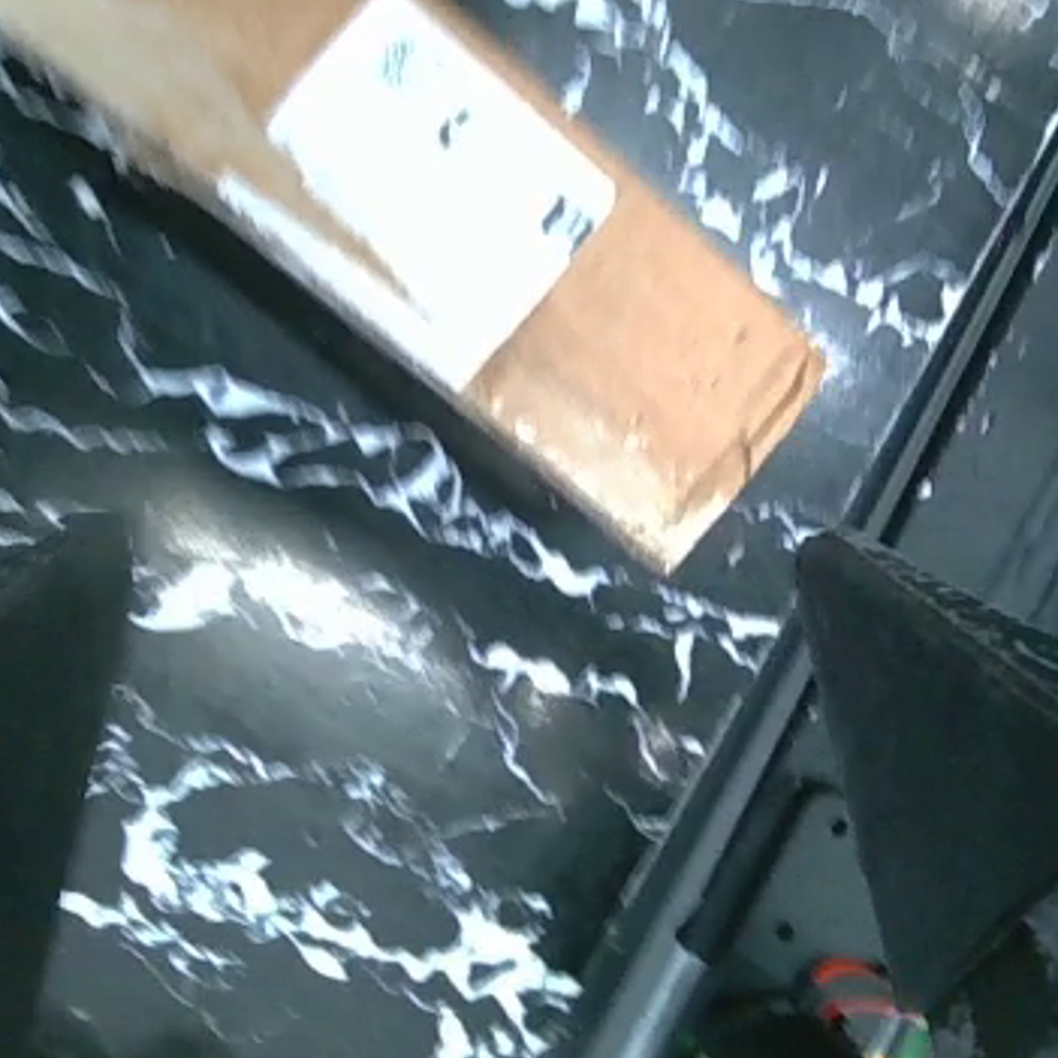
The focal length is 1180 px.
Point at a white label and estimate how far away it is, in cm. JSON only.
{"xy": [471, 197], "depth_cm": 28.5}
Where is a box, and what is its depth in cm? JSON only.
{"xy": [284, 73], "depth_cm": 27.3}
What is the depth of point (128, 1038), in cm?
36.7
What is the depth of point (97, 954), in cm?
36.2
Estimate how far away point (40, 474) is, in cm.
34.5
